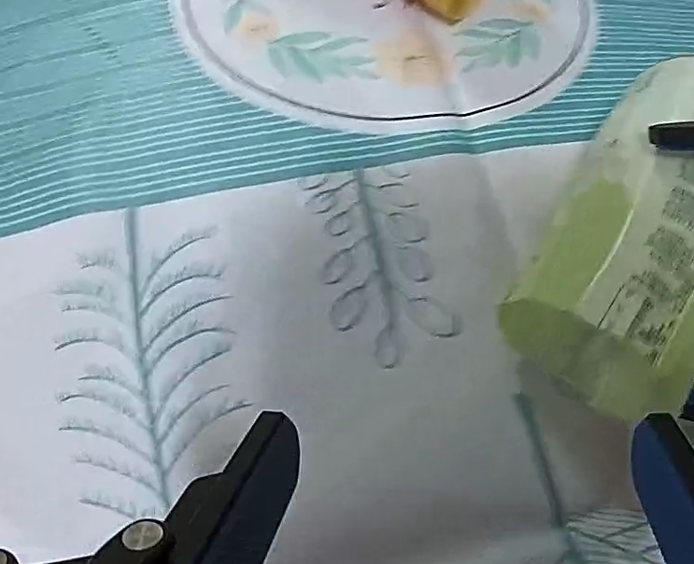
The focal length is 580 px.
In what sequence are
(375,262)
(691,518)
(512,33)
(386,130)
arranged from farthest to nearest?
(512,33) > (386,130) > (375,262) > (691,518)

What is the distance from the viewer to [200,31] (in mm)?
221

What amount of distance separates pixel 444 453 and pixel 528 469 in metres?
0.025

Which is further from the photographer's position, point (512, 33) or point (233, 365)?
point (512, 33)

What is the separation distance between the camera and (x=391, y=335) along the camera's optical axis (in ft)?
0.564

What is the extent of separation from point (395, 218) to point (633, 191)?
0.264 ft

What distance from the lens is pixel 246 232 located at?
185mm

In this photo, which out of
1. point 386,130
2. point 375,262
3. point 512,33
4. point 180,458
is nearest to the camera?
point 180,458

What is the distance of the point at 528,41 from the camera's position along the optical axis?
223mm

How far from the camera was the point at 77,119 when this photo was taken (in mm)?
204

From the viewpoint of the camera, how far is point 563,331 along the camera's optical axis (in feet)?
0.439

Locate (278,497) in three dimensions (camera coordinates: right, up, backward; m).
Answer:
(-0.014, -0.041, -0.105)

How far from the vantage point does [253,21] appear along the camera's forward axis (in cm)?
22.3

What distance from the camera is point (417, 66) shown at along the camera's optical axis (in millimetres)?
214

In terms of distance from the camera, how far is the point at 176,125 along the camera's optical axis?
0.662 feet

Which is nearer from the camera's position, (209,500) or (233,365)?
(209,500)

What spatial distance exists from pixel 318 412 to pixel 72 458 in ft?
0.260

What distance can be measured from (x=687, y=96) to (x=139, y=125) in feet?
0.605

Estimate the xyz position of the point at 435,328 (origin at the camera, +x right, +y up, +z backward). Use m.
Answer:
(0.027, -0.014, -0.173)

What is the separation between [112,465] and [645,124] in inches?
7.02

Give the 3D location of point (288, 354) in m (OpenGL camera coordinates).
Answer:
(-0.018, -0.021, -0.170)

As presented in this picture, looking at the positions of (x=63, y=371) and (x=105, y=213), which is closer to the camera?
(x=63, y=371)

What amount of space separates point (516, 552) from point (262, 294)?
107 millimetres
